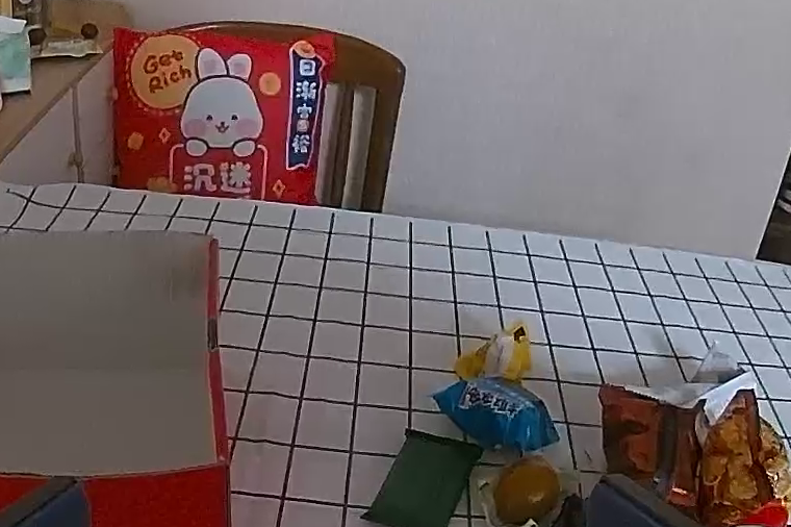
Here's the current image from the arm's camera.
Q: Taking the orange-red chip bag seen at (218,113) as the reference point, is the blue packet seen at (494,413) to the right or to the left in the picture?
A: right
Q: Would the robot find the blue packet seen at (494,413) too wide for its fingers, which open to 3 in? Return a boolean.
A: false
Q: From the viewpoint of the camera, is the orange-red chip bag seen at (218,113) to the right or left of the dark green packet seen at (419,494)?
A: left
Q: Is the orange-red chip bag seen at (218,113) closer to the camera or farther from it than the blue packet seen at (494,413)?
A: farther
